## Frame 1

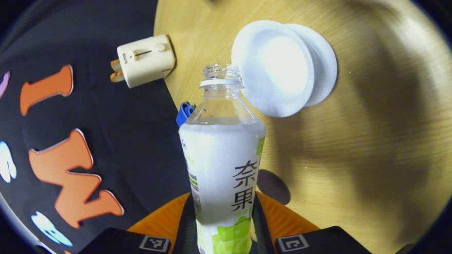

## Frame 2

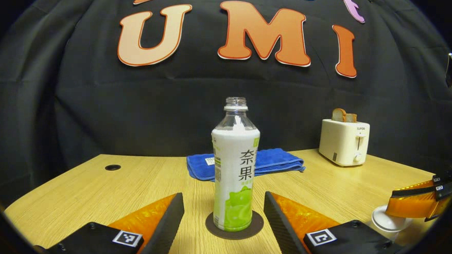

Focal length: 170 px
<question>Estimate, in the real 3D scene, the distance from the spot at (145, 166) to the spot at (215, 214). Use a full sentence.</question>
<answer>The vector from the spot at (145, 166) to the spot at (215, 214) has a length of 368mm.</answer>
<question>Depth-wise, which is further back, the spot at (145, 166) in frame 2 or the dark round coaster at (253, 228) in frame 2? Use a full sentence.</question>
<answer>Of the spot at (145, 166) in frame 2 and the dark round coaster at (253, 228) in frame 2, the one with the larger depth is the spot at (145, 166) in frame 2.</answer>
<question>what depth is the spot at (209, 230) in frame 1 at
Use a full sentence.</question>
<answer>Seen from the camera, the spot at (209, 230) in frame 1 lies at a depth of 107mm.</answer>
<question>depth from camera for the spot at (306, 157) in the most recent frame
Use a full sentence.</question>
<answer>Seen from the camera, the spot at (306, 157) in the most recent frame lies at a depth of 593mm.</answer>
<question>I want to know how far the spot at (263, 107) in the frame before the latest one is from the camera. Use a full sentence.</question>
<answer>The spot at (263, 107) in the frame before the latest one sits 160mm from the camera.</answer>
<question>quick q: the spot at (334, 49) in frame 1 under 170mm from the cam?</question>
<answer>Yes</answer>
